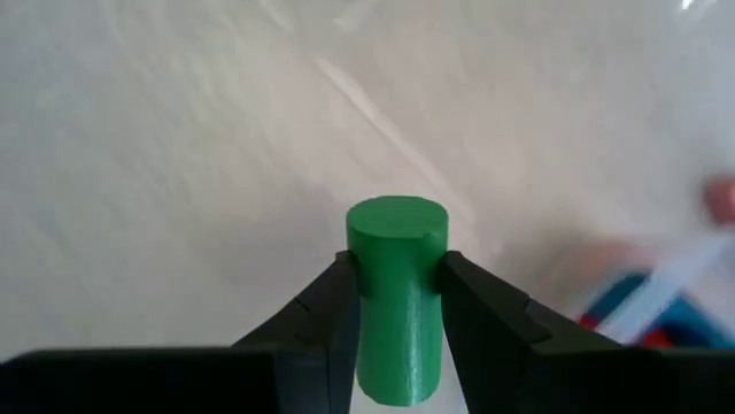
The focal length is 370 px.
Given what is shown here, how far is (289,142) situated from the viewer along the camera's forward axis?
202 mm

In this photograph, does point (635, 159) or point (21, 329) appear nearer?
point (21, 329)

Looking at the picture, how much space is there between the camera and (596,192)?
0.753 ft

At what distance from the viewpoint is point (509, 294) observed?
75mm

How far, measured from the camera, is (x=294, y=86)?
0.202 metres

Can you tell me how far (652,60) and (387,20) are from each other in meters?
0.173

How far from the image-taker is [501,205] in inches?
8.66

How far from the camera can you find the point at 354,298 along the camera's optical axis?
78 millimetres

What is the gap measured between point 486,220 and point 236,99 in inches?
6.07

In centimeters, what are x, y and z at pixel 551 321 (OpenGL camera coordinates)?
(3.2, -2.0, -6.4)

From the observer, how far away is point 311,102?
20.3 centimetres

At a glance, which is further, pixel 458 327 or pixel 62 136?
pixel 62 136

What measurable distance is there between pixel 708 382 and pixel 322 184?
0.180 m

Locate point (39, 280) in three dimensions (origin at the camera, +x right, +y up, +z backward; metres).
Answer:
(-0.161, -0.036, -0.183)

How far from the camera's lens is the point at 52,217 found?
0.184 meters

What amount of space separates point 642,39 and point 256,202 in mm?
257

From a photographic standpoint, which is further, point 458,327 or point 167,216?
point 167,216
